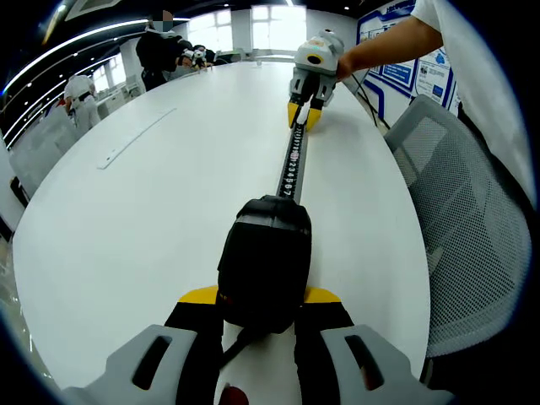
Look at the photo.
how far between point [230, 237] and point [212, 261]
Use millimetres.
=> Approximately 96mm.
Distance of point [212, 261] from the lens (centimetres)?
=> It's roughly 16cm from the lens.
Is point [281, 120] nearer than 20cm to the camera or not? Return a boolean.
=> False
